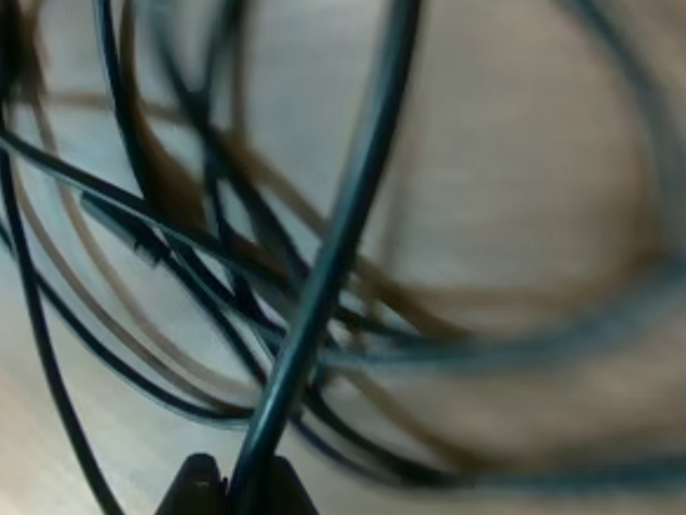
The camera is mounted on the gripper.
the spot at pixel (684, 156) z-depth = 4 inches
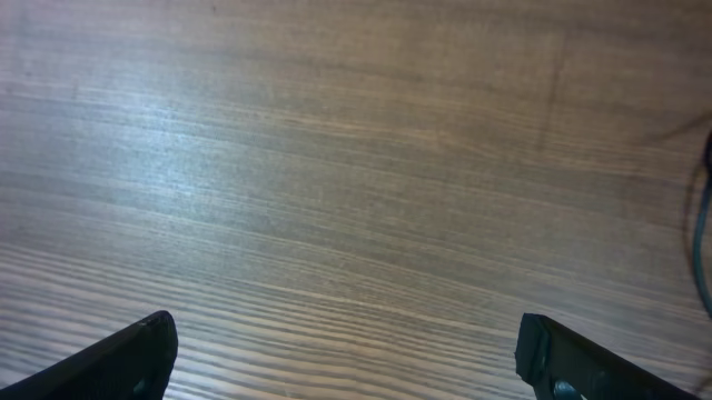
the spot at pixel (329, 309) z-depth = 10 inches
